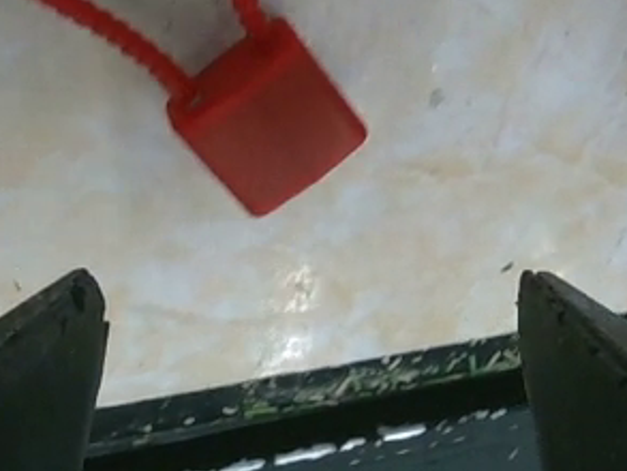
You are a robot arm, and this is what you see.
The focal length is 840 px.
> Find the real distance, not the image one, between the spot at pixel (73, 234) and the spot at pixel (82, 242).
0.003 m
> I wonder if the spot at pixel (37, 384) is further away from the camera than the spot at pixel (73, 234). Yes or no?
no
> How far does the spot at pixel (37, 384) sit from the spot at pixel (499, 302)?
0.172 m
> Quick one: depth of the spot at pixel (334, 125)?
0.180 m
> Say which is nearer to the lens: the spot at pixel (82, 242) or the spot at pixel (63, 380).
the spot at pixel (63, 380)
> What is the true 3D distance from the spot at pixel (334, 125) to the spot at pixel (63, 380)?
0.082 m
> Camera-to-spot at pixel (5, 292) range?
0.200 m
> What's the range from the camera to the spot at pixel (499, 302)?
0.258 m
